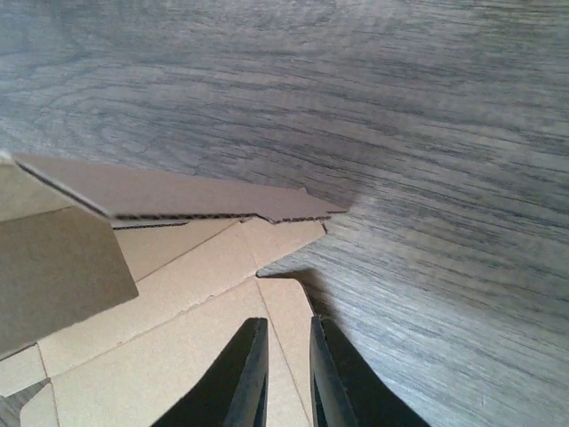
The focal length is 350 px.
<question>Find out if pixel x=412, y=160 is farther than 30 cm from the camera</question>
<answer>no</answer>
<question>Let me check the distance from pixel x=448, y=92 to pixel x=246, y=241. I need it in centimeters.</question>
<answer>11.5 cm</answer>
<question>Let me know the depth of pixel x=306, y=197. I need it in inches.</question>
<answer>6.2 in</answer>
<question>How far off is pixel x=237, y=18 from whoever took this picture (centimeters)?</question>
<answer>19.2 cm</answer>
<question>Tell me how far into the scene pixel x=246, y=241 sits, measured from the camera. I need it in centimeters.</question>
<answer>18.0 cm</answer>
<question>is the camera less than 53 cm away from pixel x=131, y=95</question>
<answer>yes</answer>
